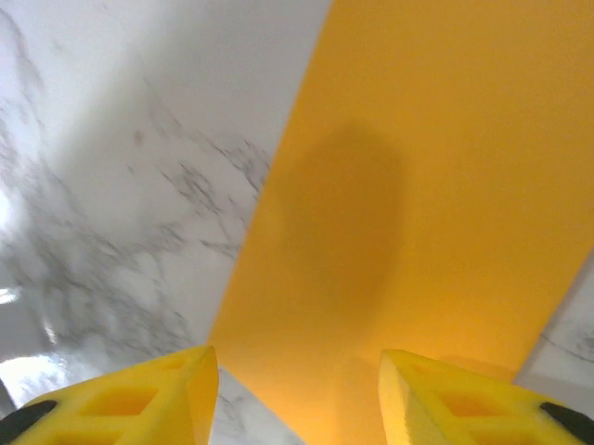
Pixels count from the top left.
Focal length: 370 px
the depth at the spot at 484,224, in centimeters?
The camera is 10.3 cm from the spot at 484,224.

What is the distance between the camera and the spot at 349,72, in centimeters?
About 12.2 cm.

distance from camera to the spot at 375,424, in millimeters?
Somewhere near 120 mm.

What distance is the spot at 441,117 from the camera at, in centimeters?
Estimated at 10.8 cm.

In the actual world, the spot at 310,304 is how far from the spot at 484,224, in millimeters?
It comes to 63 mm.

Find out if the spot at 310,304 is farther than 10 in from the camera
No

